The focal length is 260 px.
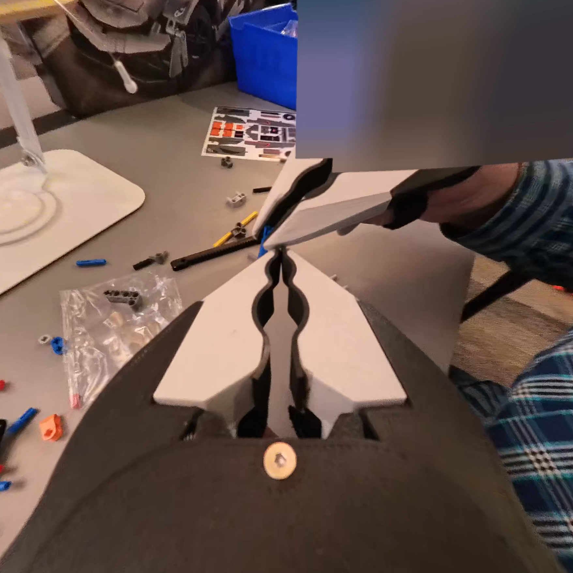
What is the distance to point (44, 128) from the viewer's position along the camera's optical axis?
36.1cm

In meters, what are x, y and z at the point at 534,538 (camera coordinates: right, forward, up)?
(0.041, 0.046, -0.041)

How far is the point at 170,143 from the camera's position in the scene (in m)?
0.373

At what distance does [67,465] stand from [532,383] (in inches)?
6.92

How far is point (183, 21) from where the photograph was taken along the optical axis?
1.302 ft

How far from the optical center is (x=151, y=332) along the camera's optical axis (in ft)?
0.716

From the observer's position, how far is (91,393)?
7.36 inches

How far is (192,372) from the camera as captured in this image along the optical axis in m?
0.070

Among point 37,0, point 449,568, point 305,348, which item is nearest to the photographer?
point 449,568

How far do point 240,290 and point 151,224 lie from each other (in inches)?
9.34

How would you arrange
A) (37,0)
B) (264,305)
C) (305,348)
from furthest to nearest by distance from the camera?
1. (37,0)
2. (264,305)
3. (305,348)

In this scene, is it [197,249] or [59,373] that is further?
[197,249]

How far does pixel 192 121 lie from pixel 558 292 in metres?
1.704

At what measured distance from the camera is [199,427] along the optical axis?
0.058m

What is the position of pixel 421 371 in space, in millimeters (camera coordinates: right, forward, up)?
(36, 72, -22)

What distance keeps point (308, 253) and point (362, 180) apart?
16.5cm

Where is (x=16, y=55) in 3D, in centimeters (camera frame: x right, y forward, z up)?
(-215.5, 198.2, 184.6)

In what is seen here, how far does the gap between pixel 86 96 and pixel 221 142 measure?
208mm

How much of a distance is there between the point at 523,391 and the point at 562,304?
1585mm

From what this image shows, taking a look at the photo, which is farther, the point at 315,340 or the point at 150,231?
the point at 150,231

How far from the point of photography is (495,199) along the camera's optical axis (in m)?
0.185

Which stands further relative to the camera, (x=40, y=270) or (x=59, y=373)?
(x=40, y=270)

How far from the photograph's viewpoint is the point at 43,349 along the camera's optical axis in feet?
0.663
